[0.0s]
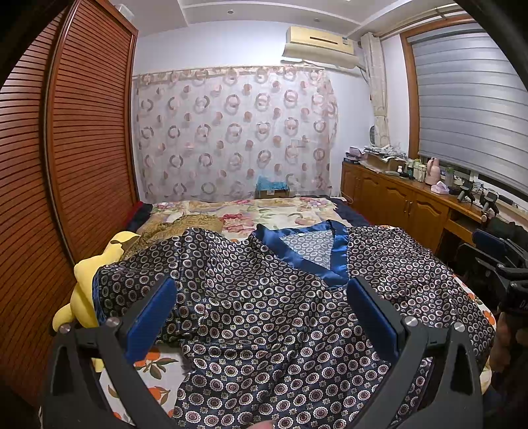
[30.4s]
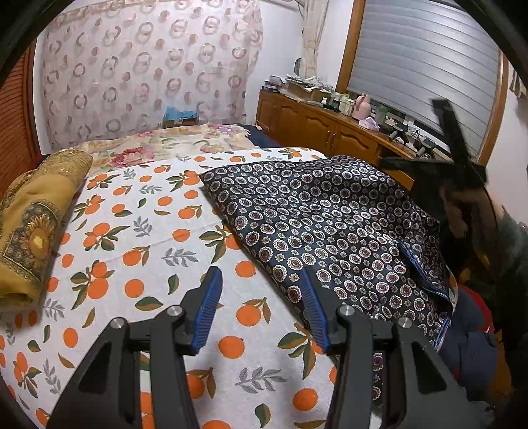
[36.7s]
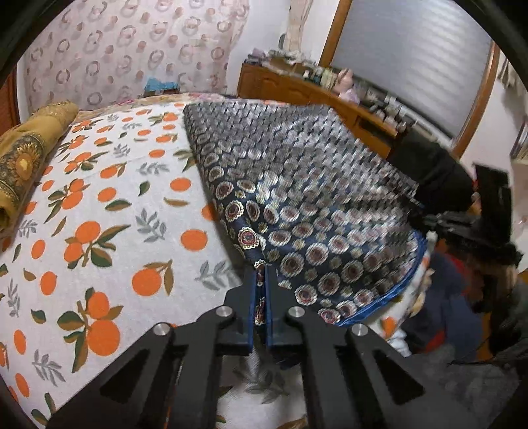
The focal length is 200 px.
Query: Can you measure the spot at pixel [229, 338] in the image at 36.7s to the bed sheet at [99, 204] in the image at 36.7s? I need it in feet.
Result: Approximately 0.6 feet
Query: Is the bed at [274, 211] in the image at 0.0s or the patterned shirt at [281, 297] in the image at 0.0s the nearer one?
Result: The patterned shirt
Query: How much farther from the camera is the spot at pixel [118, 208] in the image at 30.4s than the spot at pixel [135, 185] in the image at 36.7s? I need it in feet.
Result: 0.2 feet
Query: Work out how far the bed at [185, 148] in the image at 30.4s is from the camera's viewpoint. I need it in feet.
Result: Approximately 3.3 feet
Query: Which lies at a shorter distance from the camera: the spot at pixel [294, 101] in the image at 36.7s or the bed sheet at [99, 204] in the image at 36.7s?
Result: The bed sheet at [99, 204] in the image at 36.7s
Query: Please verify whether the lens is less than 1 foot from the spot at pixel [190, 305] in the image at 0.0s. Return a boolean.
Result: True
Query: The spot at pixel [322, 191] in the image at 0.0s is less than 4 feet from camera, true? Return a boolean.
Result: False
